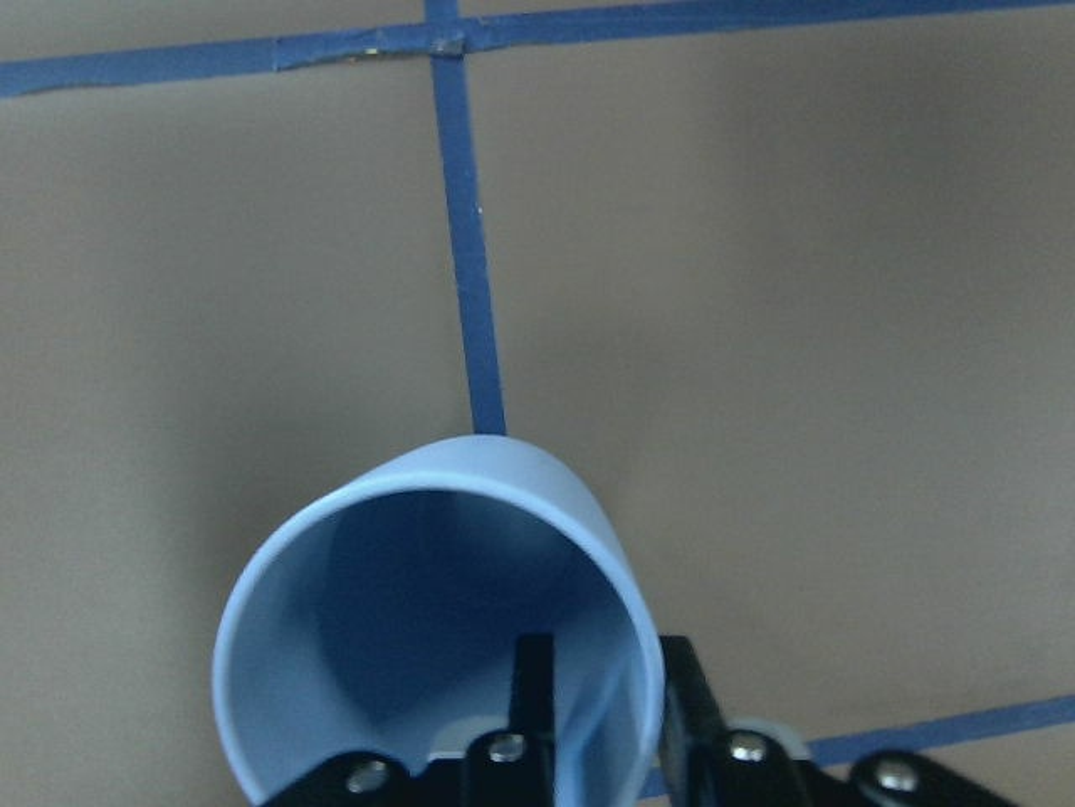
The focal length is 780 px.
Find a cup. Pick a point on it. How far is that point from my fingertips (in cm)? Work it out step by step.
Where the fingertips would meet: at (602, 686), depth ≈ 16.0 cm
Cup: at (375, 617), depth ≈ 19.6 cm
Forward = object depth − fingertip depth = 19.6 − 16.0 = 3.6 cm
Right of the fingertips ≈ -5.4 cm
Down from the fingertips ≈ -0.4 cm
Straight-line distance = √(forward² + right² + down²) = √(3.6² + (-5.4)² + (-0.4)²) = 6.5 cm
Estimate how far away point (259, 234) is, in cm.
23.0
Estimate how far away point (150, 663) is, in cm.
23.6
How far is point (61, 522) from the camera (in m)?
0.231
